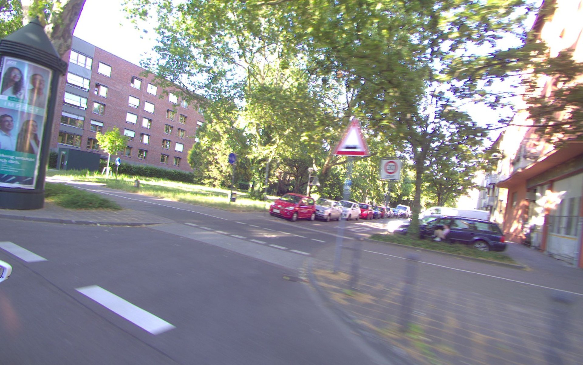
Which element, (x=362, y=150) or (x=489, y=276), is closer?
(x=362, y=150)

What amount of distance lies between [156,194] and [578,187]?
2259 centimetres

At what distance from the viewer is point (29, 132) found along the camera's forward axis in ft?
27.7

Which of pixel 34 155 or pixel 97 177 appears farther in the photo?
pixel 97 177

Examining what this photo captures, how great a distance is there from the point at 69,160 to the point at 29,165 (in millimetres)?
36117

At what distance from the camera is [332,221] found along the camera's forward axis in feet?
71.5

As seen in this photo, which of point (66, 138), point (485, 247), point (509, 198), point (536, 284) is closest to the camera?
point (536, 284)

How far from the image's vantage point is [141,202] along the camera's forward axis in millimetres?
15283

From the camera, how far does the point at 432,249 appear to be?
11482 millimetres

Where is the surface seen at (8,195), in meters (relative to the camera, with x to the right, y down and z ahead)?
(-7.75, 0.12, 8.18)

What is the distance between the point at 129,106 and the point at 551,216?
203 feet

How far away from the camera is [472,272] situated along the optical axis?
841 cm

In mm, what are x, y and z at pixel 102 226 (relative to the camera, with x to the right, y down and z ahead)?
(-5333, 959, 8387)

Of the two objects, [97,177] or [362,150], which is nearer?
[362,150]

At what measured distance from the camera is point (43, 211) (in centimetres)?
882

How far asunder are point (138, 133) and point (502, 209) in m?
59.9

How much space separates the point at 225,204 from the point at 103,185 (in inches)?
432

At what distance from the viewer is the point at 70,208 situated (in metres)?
9.79

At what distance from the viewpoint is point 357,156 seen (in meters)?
5.81

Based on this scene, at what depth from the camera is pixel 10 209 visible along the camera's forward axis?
27.0 ft

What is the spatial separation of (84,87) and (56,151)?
10955 millimetres

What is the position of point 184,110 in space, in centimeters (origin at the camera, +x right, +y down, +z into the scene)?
(-2407, -1710, 6637)

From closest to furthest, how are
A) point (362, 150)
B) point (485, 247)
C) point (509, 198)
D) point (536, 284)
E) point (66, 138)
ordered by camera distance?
1. point (362, 150)
2. point (536, 284)
3. point (485, 247)
4. point (509, 198)
5. point (66, 138)
